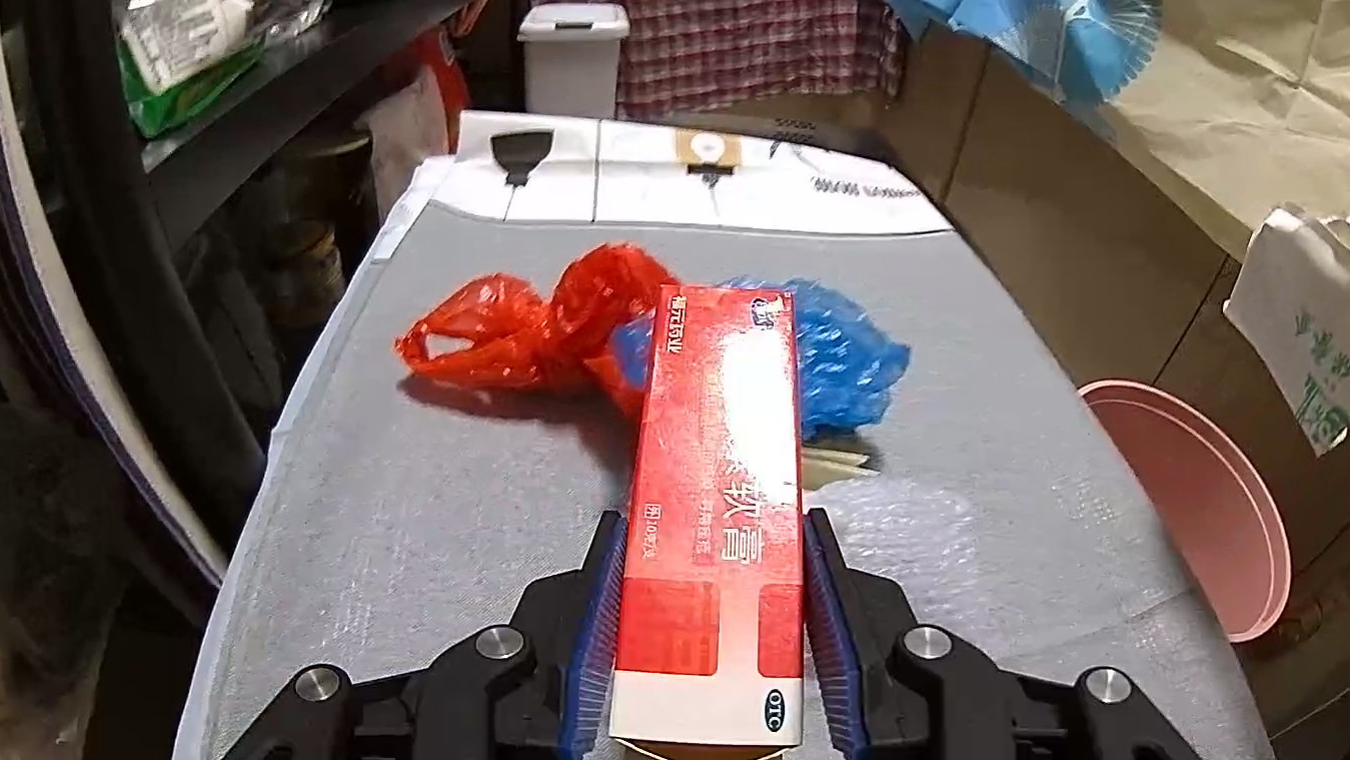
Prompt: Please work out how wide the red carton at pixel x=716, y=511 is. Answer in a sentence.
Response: From the image, the width of the red carton at pixel x=716, y=511 is estimated at 1.3 inches.

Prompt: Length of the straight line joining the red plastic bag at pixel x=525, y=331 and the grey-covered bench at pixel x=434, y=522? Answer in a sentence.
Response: The red plastic bag at pixel x=525, y=331 and the grey-covered bench at pixel x=434, y=522 are 3.9 inches apart.

